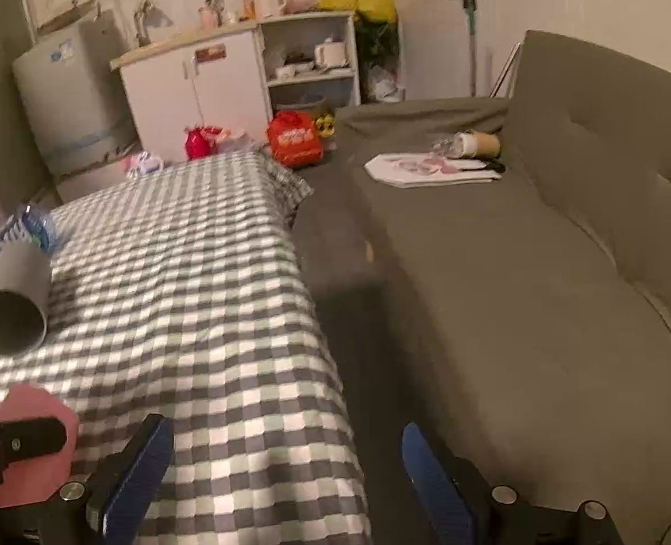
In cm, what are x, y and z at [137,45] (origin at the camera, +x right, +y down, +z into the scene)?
(-107.5, -140.4, 152.6)

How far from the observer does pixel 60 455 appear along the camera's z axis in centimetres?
11.9

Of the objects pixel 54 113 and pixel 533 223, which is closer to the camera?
pixel 533 223

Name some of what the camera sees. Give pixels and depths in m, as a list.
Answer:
- grey sofa (548, 285): 0.547 m
- pink cup (29, 399): 0.128 m

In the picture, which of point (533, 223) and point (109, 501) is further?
point (533, 223)

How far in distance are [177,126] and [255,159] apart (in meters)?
1.484

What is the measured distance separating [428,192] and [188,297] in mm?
677

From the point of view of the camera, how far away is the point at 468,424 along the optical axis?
0.416 metres

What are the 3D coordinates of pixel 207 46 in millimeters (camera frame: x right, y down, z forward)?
(-574, -1155, 1417)

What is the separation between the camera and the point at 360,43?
1.661m

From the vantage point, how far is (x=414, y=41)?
5.237 feet

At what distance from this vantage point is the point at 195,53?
4.656ft

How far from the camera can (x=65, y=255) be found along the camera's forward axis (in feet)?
1.079

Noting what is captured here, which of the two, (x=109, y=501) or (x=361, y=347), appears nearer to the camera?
(x=109, y=501)

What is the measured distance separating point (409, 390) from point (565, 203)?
1.976 ft

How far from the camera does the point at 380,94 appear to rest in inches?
77.26

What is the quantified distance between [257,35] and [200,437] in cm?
183.6

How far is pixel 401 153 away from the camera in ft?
3.215
